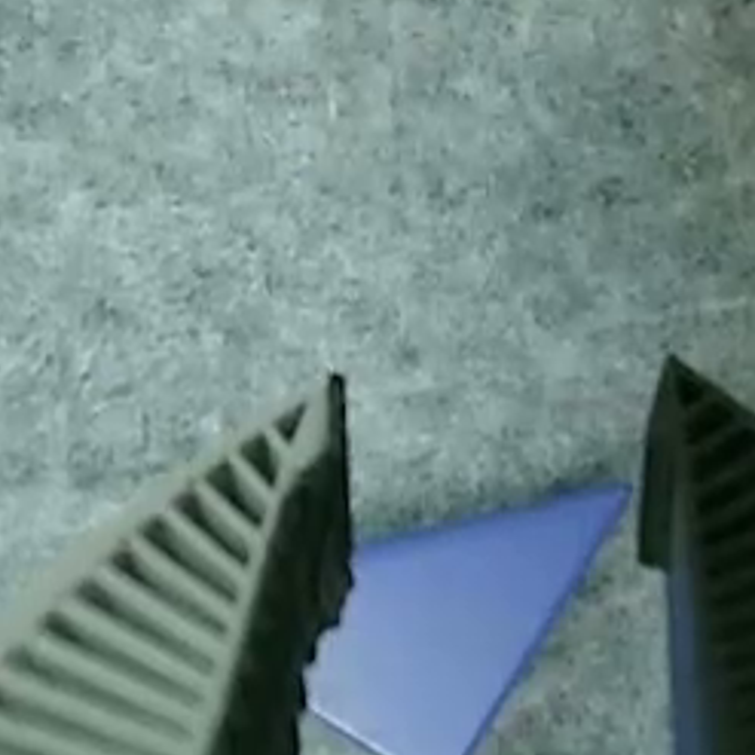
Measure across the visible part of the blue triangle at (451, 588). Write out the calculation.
Real span ~ 2.5 cm
Edge pixels: (371, 538), (539, 644)
Span in the image = sqrt((539 - 371)**2 + (644 - 538)**2) = 199 px
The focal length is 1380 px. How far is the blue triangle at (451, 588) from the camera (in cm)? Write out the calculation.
Distance = focal length * real span / span in the image = 1380 * 2.5 / 199 = 17.3 cm
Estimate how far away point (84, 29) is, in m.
0.19
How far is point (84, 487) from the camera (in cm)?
18.9
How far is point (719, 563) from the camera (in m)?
0.10
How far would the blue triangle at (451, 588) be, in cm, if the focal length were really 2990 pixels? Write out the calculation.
Distance = focal length * real span / span in the image = 2990 * 2.5 / 199 = 37.6 cm
